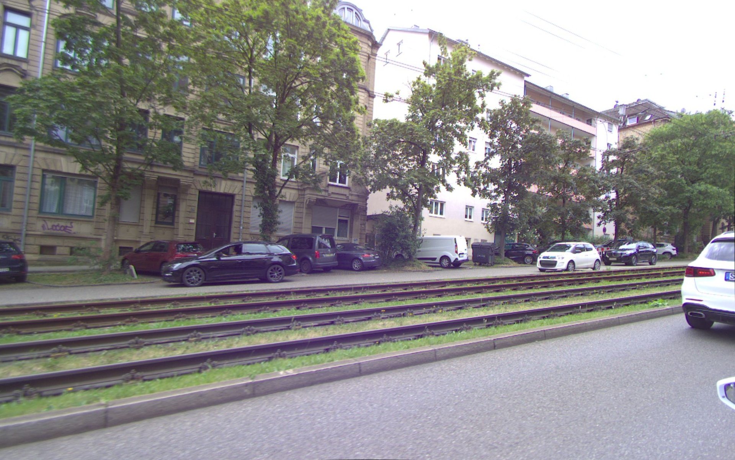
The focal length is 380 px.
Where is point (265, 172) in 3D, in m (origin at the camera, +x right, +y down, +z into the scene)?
(-4.45, -2.46, 15.98)

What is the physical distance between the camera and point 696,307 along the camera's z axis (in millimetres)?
5272

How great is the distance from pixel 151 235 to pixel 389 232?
1248 centimetres

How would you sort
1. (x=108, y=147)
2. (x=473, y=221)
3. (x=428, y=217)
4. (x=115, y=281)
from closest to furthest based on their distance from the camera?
(x=115, y=281) < (x=108, y=147) < (x=428, y=217) < (x=473, y=221)

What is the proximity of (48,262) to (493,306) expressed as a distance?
1977 centimetres

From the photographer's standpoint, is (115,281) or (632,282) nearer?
(632,282)

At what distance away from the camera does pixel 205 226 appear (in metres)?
21.4

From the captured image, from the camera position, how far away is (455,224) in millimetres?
30517

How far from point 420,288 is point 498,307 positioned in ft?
7.46

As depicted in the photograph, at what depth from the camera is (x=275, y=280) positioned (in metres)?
13.0

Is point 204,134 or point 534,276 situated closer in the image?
point 204,134

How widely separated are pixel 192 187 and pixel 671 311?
21.0 metres

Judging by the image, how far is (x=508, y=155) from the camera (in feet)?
78.8

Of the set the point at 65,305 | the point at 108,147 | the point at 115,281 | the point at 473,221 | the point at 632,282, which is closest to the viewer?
the point at 65,305

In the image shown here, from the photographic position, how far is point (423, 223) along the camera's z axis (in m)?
28.8

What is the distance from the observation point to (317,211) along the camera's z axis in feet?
80.2

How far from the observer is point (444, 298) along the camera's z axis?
29.0 ft

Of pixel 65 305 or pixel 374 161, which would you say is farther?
pixel 374 161

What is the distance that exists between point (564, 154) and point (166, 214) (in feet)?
93.1

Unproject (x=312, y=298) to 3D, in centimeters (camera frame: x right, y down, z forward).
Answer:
(-124, 133, 802)

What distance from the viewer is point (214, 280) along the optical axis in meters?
12.3

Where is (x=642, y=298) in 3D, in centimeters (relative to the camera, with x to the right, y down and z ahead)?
(655, 151, 905)

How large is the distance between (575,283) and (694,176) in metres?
37.2
